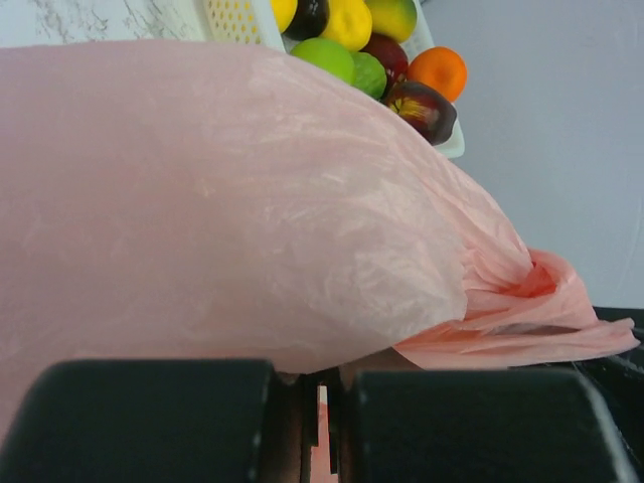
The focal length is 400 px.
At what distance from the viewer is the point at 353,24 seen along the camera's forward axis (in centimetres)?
47.5

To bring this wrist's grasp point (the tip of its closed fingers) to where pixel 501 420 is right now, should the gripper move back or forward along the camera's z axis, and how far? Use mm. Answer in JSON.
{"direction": "back", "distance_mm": 118}

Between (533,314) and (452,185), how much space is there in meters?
0.050

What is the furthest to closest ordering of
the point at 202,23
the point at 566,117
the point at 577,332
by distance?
1. the point at 566,117
2. the point at 202,23
3. the point at 577,332

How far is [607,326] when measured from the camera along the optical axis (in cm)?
12.9

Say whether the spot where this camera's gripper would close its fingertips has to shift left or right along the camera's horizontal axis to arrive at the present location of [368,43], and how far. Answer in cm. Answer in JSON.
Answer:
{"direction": "right", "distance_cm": 5.5}

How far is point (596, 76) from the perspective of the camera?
573 mm

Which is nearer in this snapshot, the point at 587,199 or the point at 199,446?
the point at 199,446

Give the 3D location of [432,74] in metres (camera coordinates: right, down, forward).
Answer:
(0.132, -0.212, 0.495)

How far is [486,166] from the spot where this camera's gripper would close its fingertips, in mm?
624

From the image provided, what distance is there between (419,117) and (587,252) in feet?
1.290

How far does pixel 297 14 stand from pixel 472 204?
1.282ft

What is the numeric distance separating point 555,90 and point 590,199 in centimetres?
17.8

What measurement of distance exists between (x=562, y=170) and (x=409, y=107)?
1.134 ft

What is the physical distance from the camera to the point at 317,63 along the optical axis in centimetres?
38.4

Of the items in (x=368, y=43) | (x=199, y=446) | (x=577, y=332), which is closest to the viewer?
(x=199, y=446)

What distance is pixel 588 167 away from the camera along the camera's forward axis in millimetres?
597

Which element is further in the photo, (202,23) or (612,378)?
(202,23)

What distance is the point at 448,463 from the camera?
29mm

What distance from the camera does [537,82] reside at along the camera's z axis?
61.9 cm

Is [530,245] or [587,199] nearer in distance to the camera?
[587,199]

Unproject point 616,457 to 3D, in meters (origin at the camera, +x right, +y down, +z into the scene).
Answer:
(0.022, 0.016, 0.030)

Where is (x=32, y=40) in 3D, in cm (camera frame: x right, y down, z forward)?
(-20.0, -13.7, 26.4)

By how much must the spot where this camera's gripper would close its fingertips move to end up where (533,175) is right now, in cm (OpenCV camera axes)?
(34.1, -12.9, 49.5)

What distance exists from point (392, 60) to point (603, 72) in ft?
1.058

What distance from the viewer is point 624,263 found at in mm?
587

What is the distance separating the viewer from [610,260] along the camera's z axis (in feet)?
1.961
